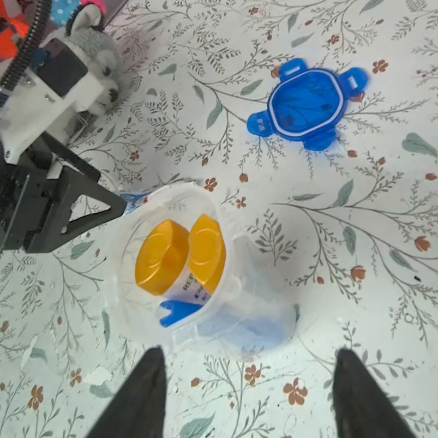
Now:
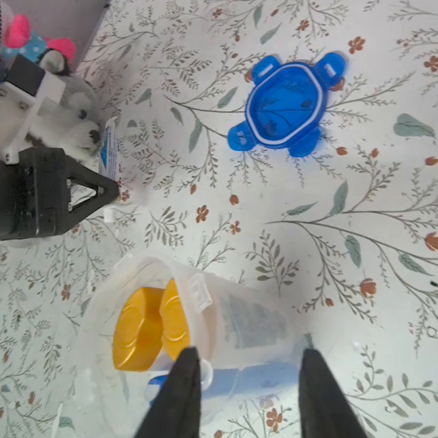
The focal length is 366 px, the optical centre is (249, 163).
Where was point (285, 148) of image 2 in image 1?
[300, 141]
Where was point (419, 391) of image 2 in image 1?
[390, 366]
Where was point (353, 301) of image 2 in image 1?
[342, 283]
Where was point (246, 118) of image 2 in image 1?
[267, 108]
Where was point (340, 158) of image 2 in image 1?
[349, 159]
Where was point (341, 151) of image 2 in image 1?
[351, 153]
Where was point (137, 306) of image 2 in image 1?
[163, 235]
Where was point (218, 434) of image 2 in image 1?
[195, 381]
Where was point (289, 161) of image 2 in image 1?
[302, 153]
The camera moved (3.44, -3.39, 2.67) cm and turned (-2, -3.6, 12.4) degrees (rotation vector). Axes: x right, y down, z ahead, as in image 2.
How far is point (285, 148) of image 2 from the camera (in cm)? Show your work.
In image 1: (300, 141)
Lens distortion: small
Corrected for the turn = (300, 141) rotated by (2, 3.6, -12.4) degrees = (316, 115)
Shift in y = 115 - 148 = -33 px
Pixels from centre = 115 - 163 = -48 px
Depth = (focal length * move down - pixels from centre * move ahead) / shift = (366 * (-3.39) - (-48) * 2.67) / (-33) = (-1240.74 - (-128.16)) / (-33) = -1112.58 / (-33) = 33.7 cm
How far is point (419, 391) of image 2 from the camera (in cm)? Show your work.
In image 1: (390, 366)
Lens distortion: small, but non-square pixels can throw off triangulation
Estimated depth ≈ 22.4 cm
